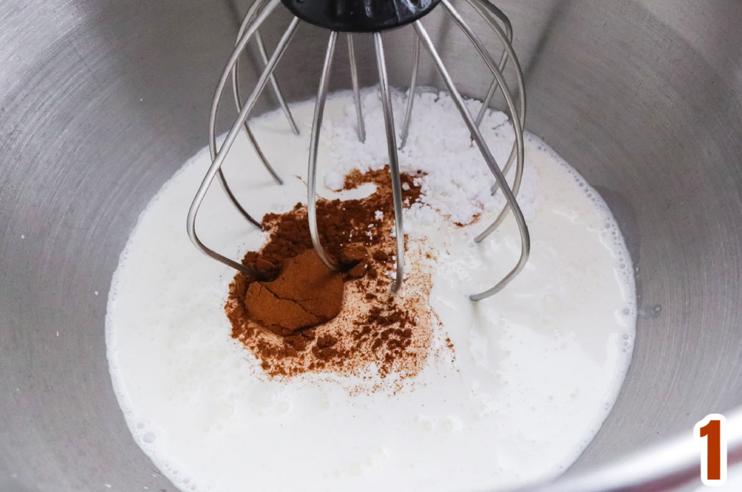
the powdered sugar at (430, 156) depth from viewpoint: 11.9 inches
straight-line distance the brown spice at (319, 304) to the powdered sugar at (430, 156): 2.8 inches
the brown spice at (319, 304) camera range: 10.5 inches
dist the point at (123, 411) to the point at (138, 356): 0.7 inches
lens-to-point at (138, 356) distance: 10.9 inches
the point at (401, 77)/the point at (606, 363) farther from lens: The point at (401, 77)
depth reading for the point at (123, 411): 10.6 inches
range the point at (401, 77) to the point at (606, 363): 5.2 inches
